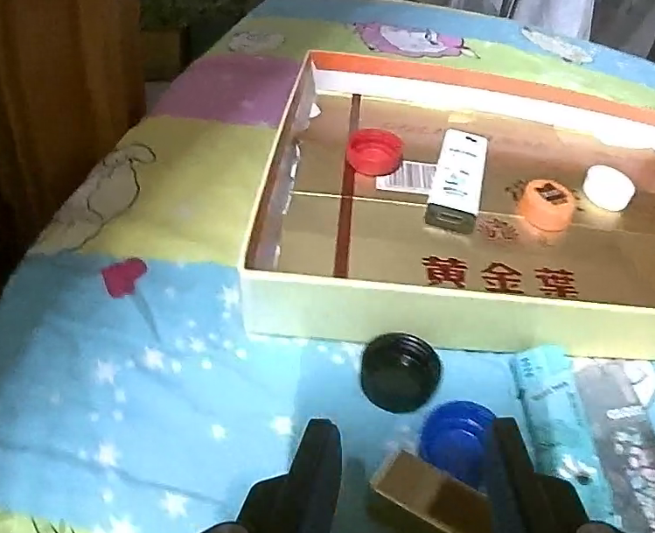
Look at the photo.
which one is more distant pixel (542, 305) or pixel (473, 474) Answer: pixel (542, 305)
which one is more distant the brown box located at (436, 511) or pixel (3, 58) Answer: pixel (3, 58)
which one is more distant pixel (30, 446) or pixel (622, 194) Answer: pixel (622, 194)
